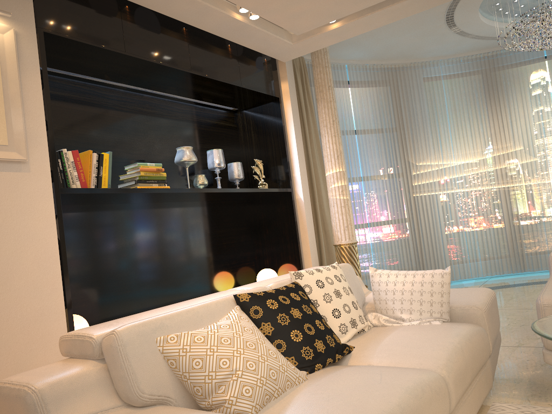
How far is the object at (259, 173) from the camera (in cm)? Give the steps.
Edges: (255, 158), (262, 188)
Actual size: about 28.6 cm
Size in the image = sqrt((262 - 255)^2 + (188 - 158)^2) = 31 px
Focal length: about 480 px
Distance from the camera = focal length * actual size / size in the image = 480 * 28.6 / 31 = 442.8 cm
